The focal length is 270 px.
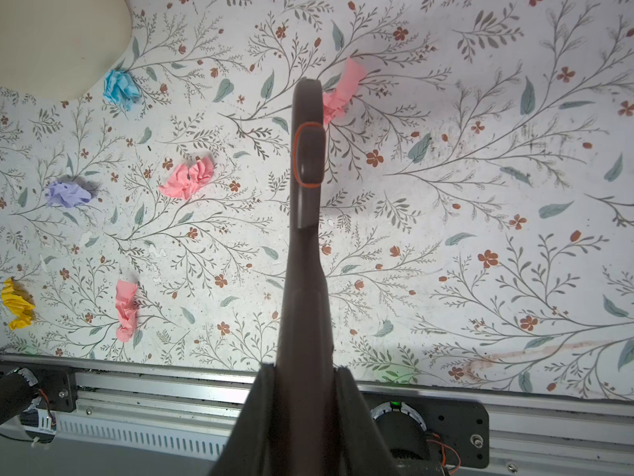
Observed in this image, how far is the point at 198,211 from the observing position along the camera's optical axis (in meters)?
0.358

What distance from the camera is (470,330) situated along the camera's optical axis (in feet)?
1.026

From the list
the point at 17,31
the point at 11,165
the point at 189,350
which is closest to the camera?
the point at 17,31

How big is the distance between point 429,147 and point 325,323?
267 millimetres

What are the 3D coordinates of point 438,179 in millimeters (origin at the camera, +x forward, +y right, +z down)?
(301, 135, -61)

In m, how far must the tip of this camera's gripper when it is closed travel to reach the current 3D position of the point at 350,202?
0.246

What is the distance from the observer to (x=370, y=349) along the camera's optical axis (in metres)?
0.335

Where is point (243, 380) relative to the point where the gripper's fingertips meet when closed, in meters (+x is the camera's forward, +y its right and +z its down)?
(0.277, -0.098, 0.138)

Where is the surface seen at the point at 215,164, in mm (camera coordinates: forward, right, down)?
(347, -136, -92)

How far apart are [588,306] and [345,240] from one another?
0.257 metres

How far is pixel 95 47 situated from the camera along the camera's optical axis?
32.0 cm

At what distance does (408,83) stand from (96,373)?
1.986 ft

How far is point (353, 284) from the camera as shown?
330mm

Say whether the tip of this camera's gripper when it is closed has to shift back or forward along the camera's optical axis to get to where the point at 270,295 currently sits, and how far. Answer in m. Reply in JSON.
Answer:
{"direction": "forward", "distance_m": 0.256}

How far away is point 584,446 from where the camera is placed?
0.306 meters

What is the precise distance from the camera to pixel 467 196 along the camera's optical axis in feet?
0.978

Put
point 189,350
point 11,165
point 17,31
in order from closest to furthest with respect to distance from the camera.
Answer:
point 17,31, point 189,350, point 11,165

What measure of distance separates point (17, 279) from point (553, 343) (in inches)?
30.68

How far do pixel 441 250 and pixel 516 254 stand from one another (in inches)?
2.94

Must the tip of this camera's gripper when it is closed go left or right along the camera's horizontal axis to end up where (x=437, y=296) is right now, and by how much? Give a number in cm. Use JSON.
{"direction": "right", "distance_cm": 14.4}

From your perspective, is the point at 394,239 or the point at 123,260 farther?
the point at 123,260

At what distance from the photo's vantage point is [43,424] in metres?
0.453

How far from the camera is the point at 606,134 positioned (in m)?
0.271

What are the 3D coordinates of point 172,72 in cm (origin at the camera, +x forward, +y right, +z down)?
(34.4, -19.4, -20.9)

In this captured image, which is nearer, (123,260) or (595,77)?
(595,77)

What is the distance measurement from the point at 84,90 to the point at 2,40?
0.360 ft
